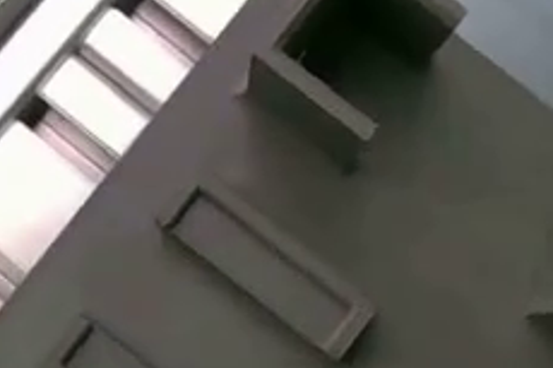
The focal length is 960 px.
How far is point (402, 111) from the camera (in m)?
0.249
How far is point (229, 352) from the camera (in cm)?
24.4
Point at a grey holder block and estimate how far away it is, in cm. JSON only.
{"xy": [207, 220], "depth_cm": 23.7}
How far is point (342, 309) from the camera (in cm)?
23.5
